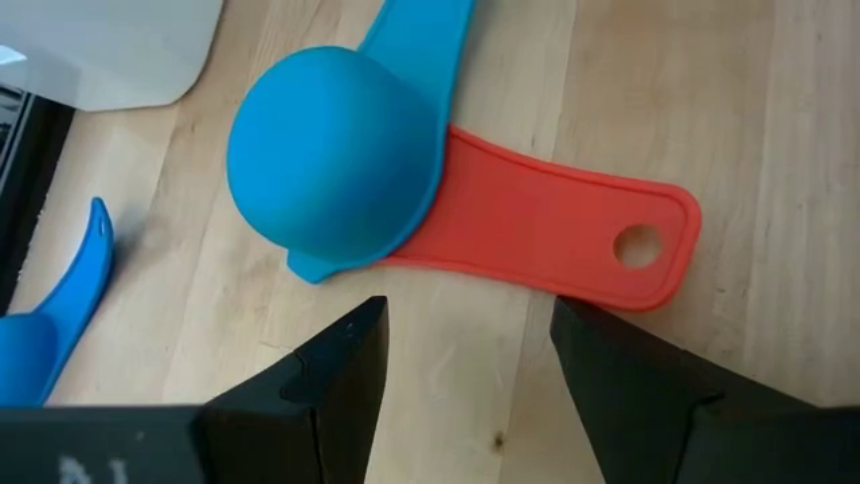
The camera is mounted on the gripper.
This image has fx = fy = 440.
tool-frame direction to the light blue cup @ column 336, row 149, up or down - up
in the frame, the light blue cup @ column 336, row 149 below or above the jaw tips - above
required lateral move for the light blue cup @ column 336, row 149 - left
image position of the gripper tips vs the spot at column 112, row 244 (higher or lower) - lower
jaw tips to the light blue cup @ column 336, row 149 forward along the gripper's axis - 2.1 centimeters
